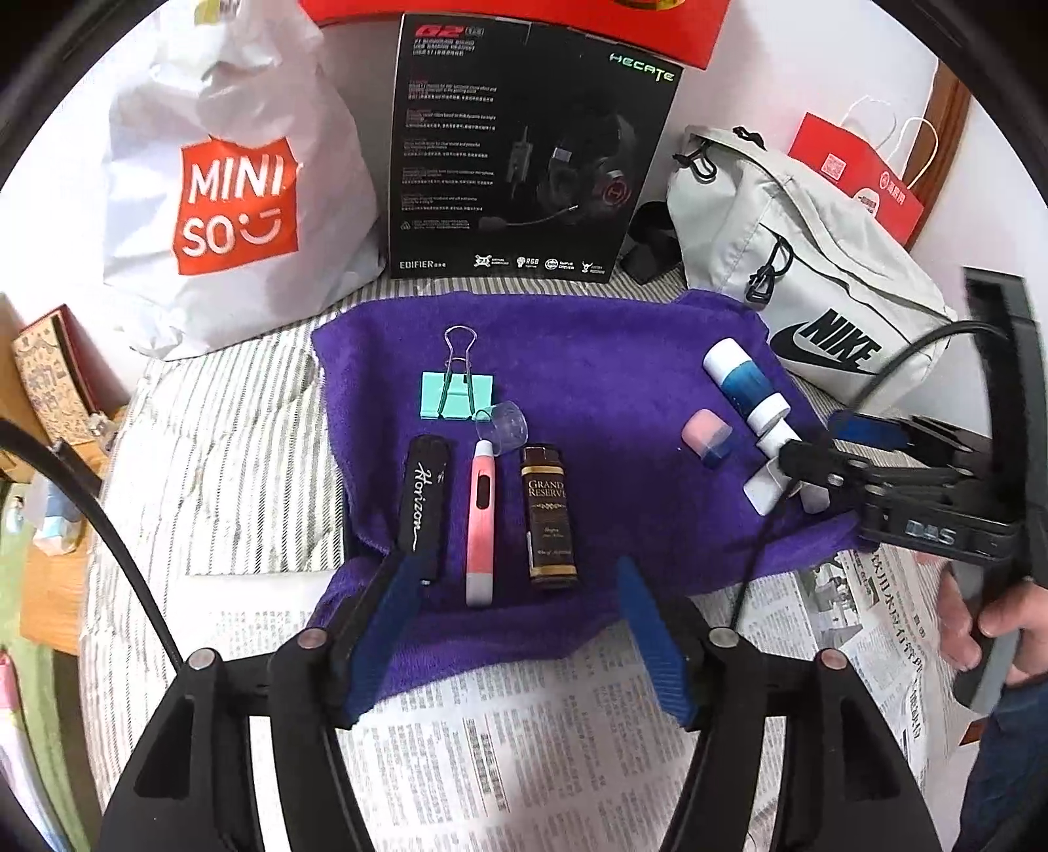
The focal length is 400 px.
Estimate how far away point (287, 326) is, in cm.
27.1
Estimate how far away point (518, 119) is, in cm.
21.6
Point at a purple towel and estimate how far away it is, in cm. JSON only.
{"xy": [606, 380], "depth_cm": 27.8}
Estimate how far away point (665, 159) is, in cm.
32.3
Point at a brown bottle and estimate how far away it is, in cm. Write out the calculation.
Pixel: (551, 557)
Opposite edges: (525, 518), (567, 513)
Apparent size = √((567 − 525)² + (518 − 513)²) = 42 px
Actual size ≈ 2.1 cm
Distance = focal length × actual size / apparent size = 400 × 2.1 / 42 = 20.0 cm
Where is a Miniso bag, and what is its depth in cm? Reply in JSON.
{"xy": [242, 211], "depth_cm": 15.6}
